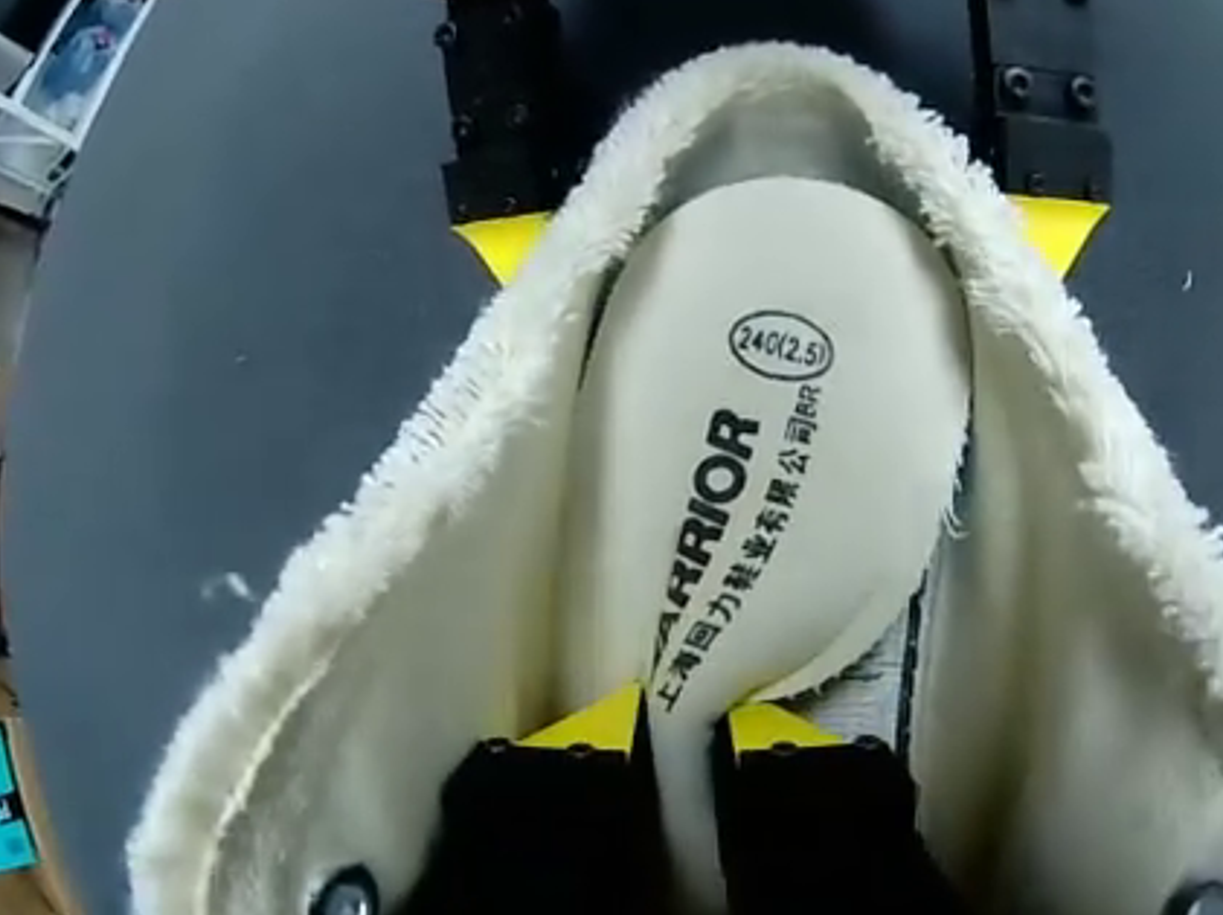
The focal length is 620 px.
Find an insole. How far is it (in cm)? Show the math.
Pixel: (774, 405)
Edges: (566, 483), (920, 580)
Apparent size = √((920 - 566)² + (580 - 483)²) = 367 px
Actual size ≈ 5.8 cm
Distance from the camera = focal length · actual size / apparent size = 620 · 5.8 / 367 = 9.8 cm
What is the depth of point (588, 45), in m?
0.140
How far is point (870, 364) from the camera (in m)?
0.093
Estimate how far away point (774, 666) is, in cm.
9.3
